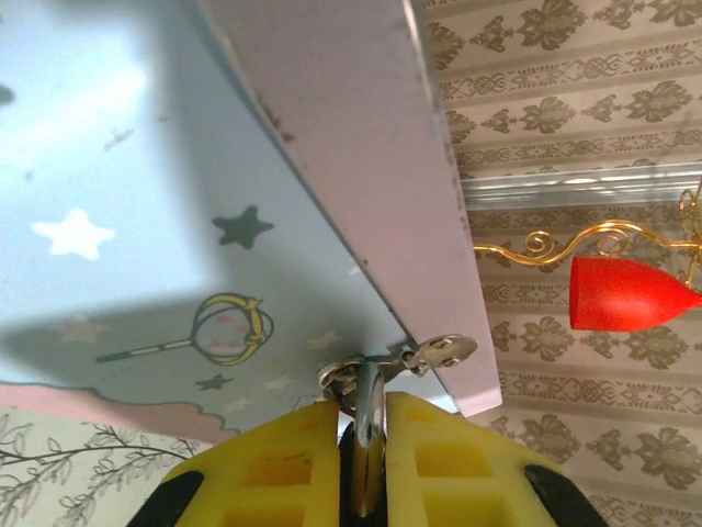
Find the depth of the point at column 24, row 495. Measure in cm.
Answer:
12.0 cm from the camera.
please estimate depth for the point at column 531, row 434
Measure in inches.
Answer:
22.3 in from the camera.
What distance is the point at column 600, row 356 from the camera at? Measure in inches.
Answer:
23.0 in or so.
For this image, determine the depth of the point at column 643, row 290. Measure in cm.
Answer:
Depth: 42.0 cm.
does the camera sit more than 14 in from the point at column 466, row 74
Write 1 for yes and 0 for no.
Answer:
1
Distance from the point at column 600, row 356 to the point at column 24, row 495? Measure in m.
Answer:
I'd say 0.638 m.
